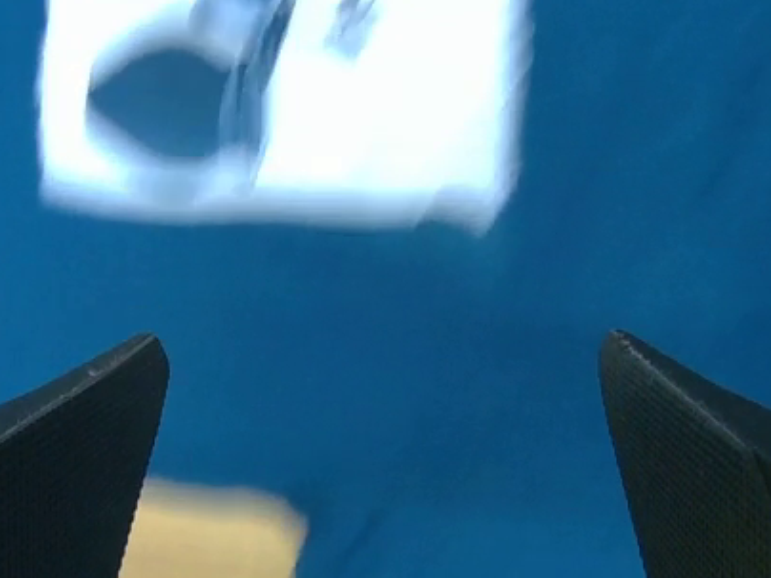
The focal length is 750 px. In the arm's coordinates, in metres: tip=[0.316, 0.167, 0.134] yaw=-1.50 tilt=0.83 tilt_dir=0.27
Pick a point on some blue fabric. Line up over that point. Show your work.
Blue fabric: pixel (770, 180)
Where the gripper would land: (464, 287)
Gap right in the image: about 0.101 m
Gap up in the image: about 0.037 m
Image right, in the arm's axes = (cos(yaw), sin(yaw)) = (cos(-1.50), sin(-1.50)) = (0.071, -0.997)
Image up, in the arm's axes = (-sin(yaw), cos(yaw)) = (0.997, 0.071)
Move = gap right * image right + gap up * image up = 0.101 * (0.071, -0.997) + 0.037 * (0.997, 0.071) = (0.044, -0.098) m
New position = tip + move = (0.316, 0.167) + (0.044, -0.098) = (0.360, 0.069) m
Length of the move = sqrt(0.044^2 + (-0.098)^2) = 0.107 m
Already lined up (within 0.02 m)? 0.107 >= 0.02, so no
